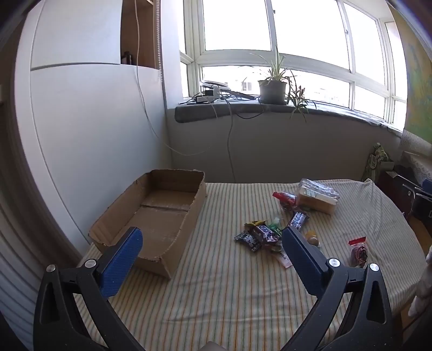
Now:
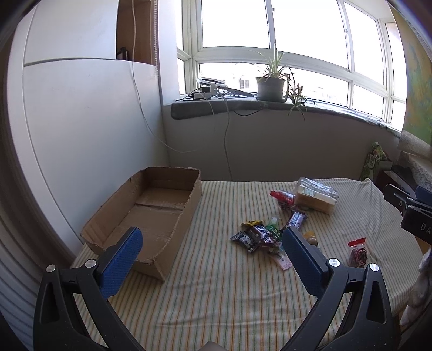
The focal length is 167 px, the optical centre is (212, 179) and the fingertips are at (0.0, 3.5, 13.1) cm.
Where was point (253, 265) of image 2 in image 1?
[256, 264]
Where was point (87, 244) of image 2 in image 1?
[94, 243]
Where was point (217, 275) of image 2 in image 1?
[222, 273]
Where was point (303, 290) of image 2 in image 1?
[304, 288]
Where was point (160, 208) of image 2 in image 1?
[166, 209]
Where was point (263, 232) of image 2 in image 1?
[266, 231]
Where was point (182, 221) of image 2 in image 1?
[188, 221]
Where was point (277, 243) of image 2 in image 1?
[279, 242]
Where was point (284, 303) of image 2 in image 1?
[286, 300]
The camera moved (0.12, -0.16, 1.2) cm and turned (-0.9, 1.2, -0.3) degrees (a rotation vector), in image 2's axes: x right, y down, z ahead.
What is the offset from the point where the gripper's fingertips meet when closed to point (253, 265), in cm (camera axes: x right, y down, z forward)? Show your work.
Match in image 1: (256, 264)
Lens distortion: too large to triangulate
Depth by eye ≈ 23.7 cm
Right of the camera ≈ 6.5 cm
Down from the camera ≈ 13.9 cm
From the fingertips = (right, down, depth) − fingertips = (6.5, 13.9, 23.7) − (0.0, 3.5, 13.1) = (6.5, 10.4, 10.6) cm
Is that point where the fingertips would close? no
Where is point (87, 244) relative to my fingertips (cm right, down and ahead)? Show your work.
Match in image 1: (94, 243)
Lens distortion: too large to triangulate
Depth by eye ≈ 21.5 cm
Right of the camera ≈ -22.2 cm
Down from the camera ≈ 11.5 cm
From the fingertips = (right, down, depth) − fingertips = (-22.2, 11.5, 21.5) − (0.0, 3.5, 13.1) = (-22.2, 8.0, 8.4) cm
Is that point where the fingertips would close? no
